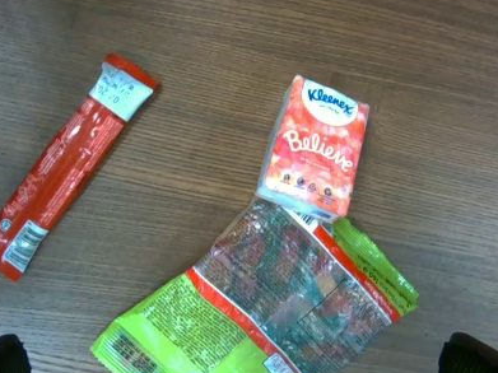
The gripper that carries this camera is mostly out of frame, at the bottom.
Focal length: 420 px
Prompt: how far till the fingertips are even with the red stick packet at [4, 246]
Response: 14 cm

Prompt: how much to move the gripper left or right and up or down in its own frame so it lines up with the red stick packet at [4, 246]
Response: left by 14 cm and down by 6 cm

